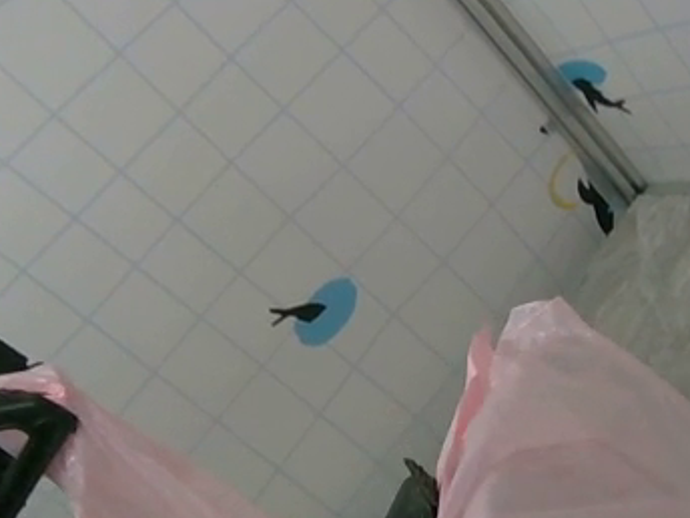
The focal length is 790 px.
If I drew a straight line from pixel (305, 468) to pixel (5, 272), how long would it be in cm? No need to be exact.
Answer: 36
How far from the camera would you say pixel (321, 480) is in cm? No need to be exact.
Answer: 87
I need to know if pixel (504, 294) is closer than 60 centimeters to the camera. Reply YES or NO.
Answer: NO
